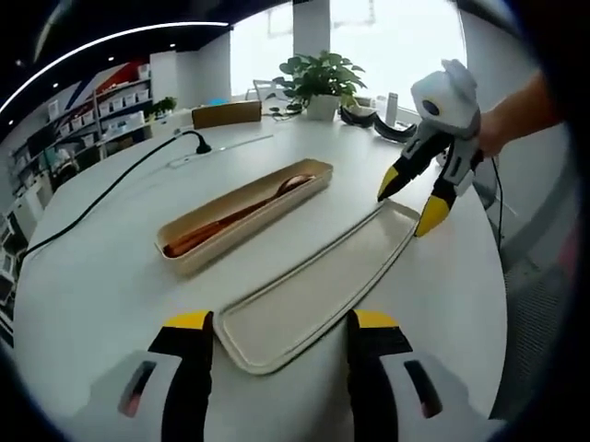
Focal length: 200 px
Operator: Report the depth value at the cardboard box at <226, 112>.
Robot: 70.4 centimetres.
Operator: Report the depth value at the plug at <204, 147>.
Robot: 39.3 centimetres.
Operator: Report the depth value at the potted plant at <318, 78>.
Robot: 68.4 centimetres.
